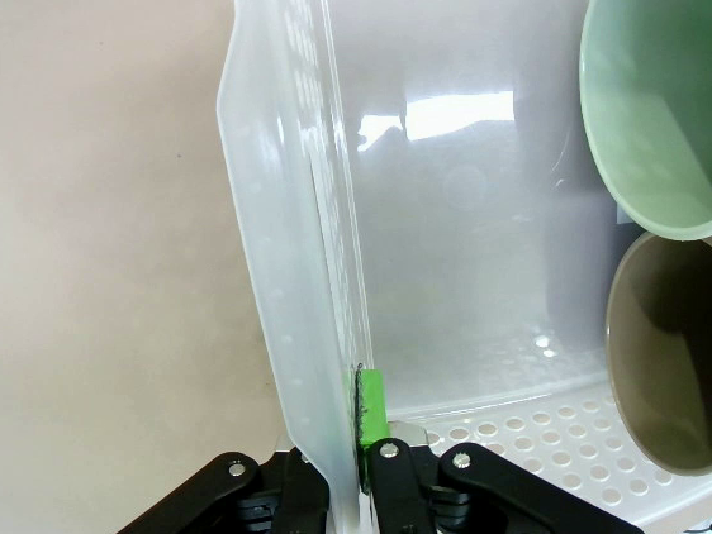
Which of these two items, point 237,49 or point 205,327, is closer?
point 237,49

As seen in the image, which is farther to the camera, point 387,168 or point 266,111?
point 387,168

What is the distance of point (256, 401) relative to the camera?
18.7cm

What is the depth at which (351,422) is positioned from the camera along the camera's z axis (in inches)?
4.25

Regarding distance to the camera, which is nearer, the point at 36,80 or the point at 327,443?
the point at 327,443

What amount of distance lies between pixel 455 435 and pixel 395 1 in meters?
0.180

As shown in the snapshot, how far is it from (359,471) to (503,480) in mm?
35

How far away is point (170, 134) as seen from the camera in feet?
0.483

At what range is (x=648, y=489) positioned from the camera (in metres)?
0.152

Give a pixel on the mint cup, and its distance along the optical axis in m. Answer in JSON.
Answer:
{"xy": [654, 103], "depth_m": 0.151}

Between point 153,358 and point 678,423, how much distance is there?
232 millimetres

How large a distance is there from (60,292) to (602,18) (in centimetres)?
24.7

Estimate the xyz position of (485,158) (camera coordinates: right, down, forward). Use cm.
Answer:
(5.0, -4.1, 16.7)

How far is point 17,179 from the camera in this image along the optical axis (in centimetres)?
15.0

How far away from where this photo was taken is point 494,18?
0.148 m

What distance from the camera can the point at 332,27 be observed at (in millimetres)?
150

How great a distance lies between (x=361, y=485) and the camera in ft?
0.338

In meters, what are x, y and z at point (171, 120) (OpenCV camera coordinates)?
(-0.064, -0.051, 0.146)
